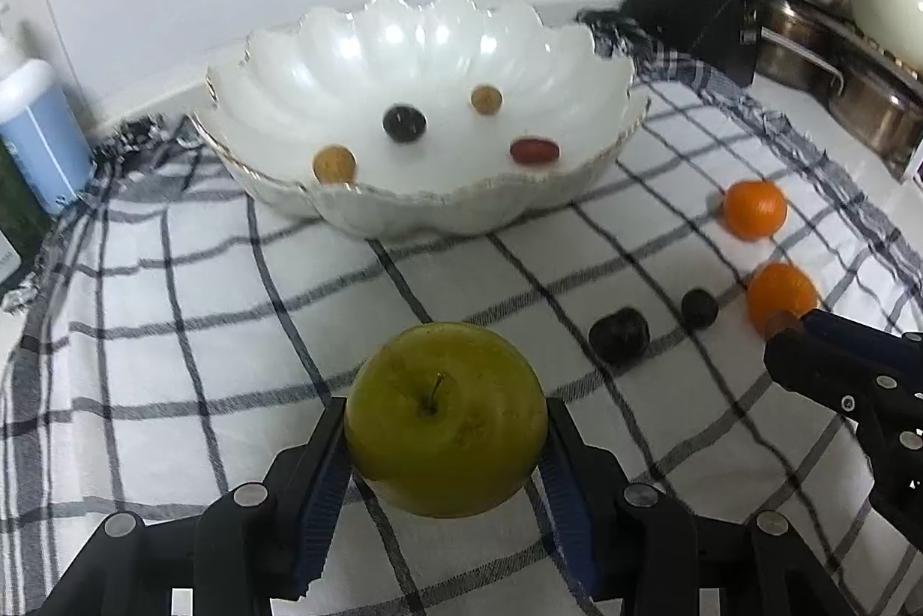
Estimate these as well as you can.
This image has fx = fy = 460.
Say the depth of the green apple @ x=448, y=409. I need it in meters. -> From the lens, the green apple @ x=448, y=409 is about 0.092 m away.
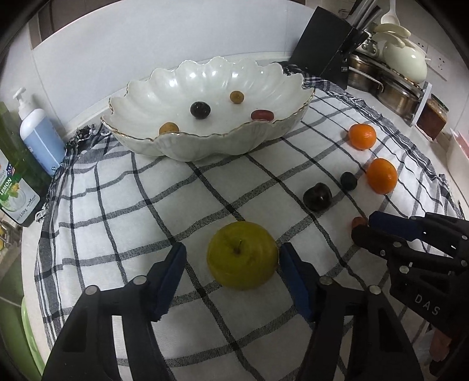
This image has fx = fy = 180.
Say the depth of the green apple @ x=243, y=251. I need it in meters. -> From the lens, the green apple @ x=243, y=251 is about 0.104 m away.
